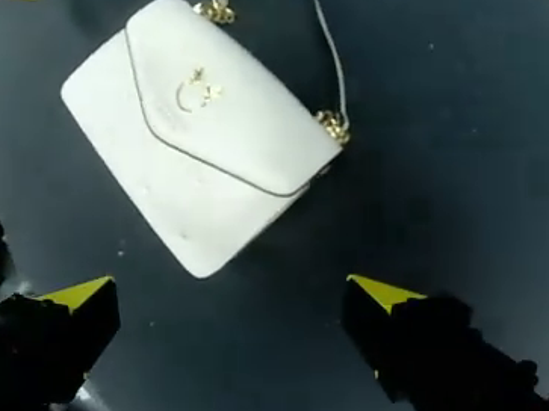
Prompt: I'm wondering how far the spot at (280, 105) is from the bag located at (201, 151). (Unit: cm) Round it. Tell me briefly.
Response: Straight line: 6 cm.

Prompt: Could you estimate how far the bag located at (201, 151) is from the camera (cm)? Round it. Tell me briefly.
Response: Looks like 21 cm.

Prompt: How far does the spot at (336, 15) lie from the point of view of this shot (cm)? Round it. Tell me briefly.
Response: It's 24 cm away.

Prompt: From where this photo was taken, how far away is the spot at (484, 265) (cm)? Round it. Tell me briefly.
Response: It's about 24 cm away.

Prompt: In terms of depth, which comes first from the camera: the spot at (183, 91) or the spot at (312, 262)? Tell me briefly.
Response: The spot at (183, 91) sits closer.

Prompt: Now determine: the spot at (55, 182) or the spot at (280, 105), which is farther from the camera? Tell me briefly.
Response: The spot at (55, 182) is further.

